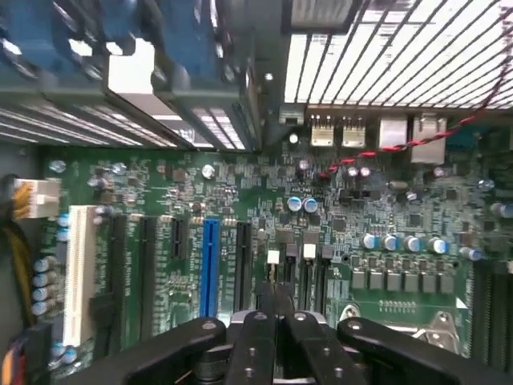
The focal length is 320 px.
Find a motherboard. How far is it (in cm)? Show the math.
Pixel: (377, 241)
Opposite edges: (43, 241), (482, 248)
Span in the image = √((482 − 43)² + (248 − 241)²) = 439 px
Physical span ≈ 28.1 cm
Depth = focal length × physical span ÷ span in the image = 320 × 28.1 ÷ 439 = 20.5 cm
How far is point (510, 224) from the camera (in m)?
0.191
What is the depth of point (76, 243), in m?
0.193
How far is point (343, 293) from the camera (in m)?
0.196
